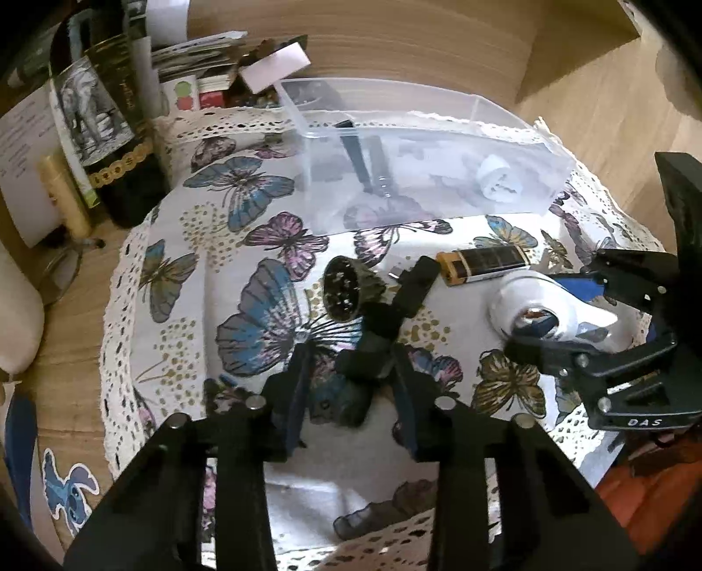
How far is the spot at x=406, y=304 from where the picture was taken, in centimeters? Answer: 14.6cm
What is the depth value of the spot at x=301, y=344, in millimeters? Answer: 114mm
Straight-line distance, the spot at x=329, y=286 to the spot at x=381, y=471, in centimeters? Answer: 9.5cm
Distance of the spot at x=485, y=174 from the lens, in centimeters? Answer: 16.7cm
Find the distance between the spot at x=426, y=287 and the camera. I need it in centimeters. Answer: 15.4cm
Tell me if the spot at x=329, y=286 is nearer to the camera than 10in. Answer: yes
